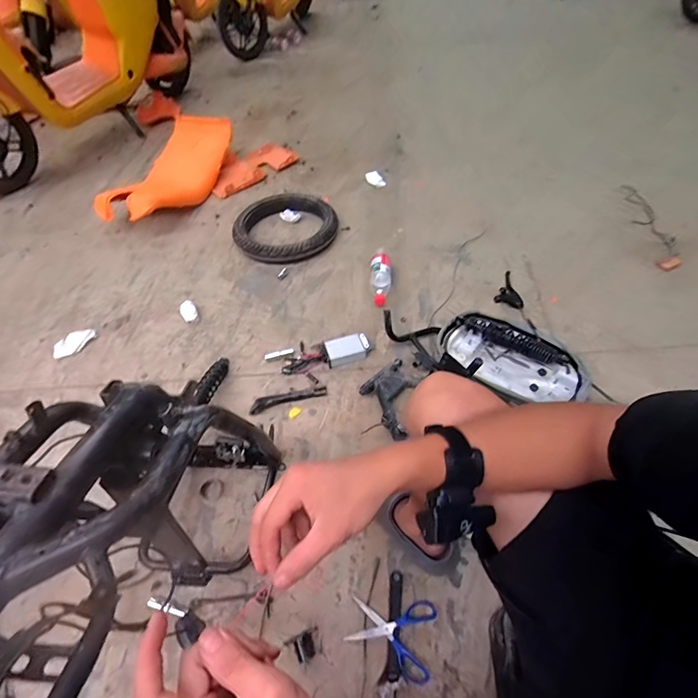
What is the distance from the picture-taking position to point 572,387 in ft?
3.079

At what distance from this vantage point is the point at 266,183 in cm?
153.7

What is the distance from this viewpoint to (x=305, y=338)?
1.108m

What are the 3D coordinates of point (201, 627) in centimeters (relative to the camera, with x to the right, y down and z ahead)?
(-23.8, 44.9, 62.8)

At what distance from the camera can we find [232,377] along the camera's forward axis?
1.037 meters

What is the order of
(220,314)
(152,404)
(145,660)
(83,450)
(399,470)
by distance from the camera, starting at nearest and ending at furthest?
(145,660) < (399,470) < (83,450) < (152,404) < (220,314)

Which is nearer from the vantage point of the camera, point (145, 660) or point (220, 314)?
point (145, 660)

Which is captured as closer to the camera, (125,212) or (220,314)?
(220,314)

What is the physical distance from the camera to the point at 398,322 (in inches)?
44.07

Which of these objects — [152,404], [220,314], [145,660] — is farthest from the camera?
[220,314]

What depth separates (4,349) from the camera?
1.113m

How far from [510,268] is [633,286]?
351 millimetres

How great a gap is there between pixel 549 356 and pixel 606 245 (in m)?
0.517

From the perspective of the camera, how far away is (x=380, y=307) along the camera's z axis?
1145mm

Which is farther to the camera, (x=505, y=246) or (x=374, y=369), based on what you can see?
(x=505, y=246)

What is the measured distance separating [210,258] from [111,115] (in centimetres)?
119.4

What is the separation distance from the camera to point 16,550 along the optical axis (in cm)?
33.1

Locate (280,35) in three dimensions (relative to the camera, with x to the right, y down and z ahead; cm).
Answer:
(-37.3, -171.0, 212.7)

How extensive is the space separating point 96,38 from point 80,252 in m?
0.967

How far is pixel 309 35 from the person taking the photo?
2.312 meters

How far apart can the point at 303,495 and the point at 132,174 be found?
1795 millimetres

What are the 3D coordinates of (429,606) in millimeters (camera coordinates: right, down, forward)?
(144, 464, 701)

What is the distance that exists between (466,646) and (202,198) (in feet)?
5.033
